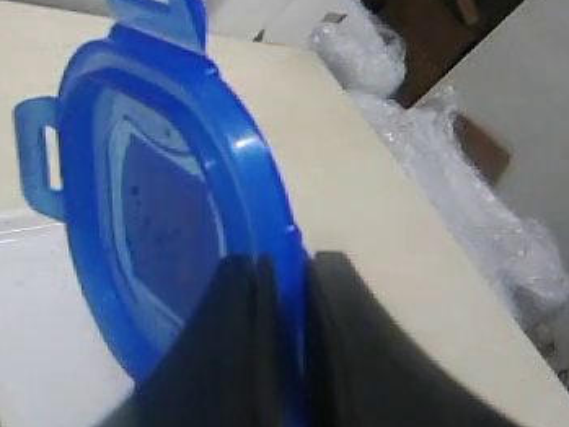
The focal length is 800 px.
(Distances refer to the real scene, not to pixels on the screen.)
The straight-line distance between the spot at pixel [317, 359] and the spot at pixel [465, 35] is 2.724 m.
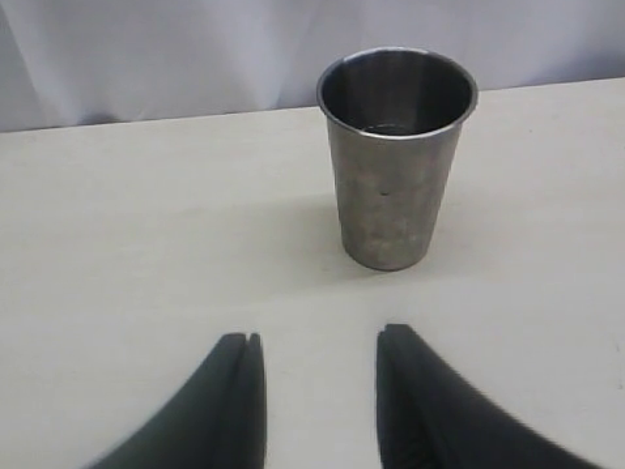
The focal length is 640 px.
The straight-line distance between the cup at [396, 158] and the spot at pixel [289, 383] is 0.145 m.
